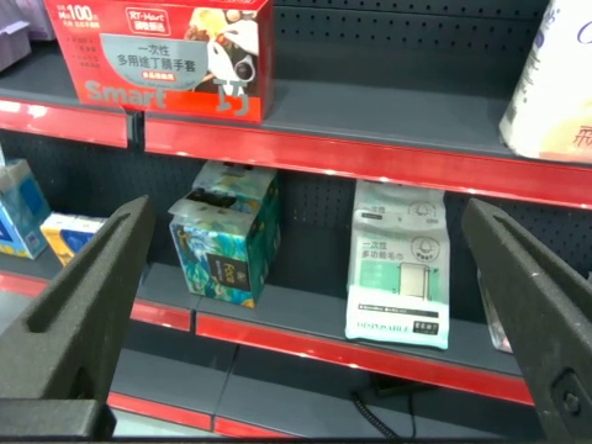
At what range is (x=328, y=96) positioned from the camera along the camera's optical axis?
50.6 centimetres

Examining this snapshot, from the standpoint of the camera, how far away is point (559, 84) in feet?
1.216

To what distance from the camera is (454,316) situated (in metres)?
0.735

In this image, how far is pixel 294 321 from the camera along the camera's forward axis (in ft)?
2.273

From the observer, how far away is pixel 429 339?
0.662 metres

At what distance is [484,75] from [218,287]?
51.6cm

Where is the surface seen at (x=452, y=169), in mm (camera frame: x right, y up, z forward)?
(163, 54, 428)

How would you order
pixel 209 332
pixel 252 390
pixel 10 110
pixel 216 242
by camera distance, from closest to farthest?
pixel 10 110
pixel 216 242
pixel 209 332
pixel 252 390

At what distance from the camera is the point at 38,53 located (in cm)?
57.7

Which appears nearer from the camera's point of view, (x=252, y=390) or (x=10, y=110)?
(x=10, y=110)

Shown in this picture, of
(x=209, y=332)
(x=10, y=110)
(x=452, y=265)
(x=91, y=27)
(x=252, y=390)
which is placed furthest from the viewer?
(x=252, y=390)

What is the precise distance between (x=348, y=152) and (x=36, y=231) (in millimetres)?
635

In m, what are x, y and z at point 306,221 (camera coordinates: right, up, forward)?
(0.023, 0.000, 0.872)

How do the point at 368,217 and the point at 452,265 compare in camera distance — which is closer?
the point at 368,217

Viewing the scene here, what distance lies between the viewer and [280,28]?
64.0 centimetres

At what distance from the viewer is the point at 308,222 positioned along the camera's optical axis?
2.858 ft

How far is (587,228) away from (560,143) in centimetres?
48.0

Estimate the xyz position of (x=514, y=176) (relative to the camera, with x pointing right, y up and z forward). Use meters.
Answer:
(0.224, 0.046, 0.420)

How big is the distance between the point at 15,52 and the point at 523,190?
0.657m

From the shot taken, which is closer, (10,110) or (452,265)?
(10,110)

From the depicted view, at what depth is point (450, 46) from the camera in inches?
23.59

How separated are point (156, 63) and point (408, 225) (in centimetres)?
49.0

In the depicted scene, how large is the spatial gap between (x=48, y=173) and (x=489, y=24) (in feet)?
2.981
